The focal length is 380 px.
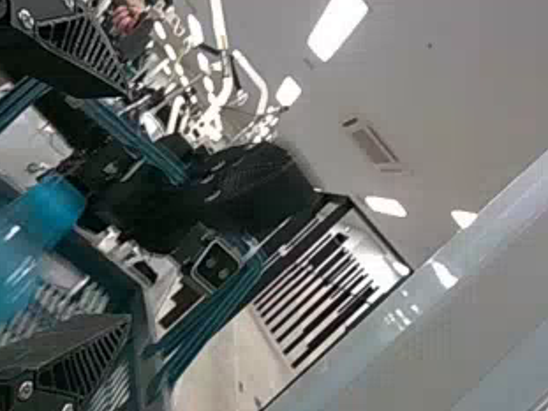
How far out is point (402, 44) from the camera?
2992 millimetres

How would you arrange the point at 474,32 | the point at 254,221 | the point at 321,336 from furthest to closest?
the point at 321,336, the point at 474,32, the point at 254,221

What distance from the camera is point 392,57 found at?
314.6 cm

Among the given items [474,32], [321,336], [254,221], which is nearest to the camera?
[254,221]

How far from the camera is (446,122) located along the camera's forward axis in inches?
128.42

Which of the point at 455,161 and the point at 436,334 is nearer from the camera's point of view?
the point at 436,334

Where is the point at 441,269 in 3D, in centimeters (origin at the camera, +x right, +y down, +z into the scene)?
(9.5, 3.6, 22.0)

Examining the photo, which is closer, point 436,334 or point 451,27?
point 436,334

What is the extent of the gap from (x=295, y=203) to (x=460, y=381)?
0.127 meters

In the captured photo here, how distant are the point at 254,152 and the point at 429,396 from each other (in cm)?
15.8

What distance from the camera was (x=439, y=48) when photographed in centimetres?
280.4

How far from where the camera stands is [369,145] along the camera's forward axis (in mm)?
4208

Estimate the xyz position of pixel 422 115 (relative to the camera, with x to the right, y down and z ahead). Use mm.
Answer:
(1302, -794, 3384)

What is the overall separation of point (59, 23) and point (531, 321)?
0.252 m

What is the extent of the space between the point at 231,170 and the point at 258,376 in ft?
7.123

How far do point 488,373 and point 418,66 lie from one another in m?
3.236

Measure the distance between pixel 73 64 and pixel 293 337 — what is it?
3591 millimetres

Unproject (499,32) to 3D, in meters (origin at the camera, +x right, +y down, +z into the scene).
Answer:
(1.440, -1.106, 2.447)

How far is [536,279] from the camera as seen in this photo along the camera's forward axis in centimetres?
20.2

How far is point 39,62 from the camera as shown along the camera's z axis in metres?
0.128

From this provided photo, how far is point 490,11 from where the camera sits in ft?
7.833

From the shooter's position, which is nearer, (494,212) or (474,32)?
(494,212)

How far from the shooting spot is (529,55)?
2423 mm
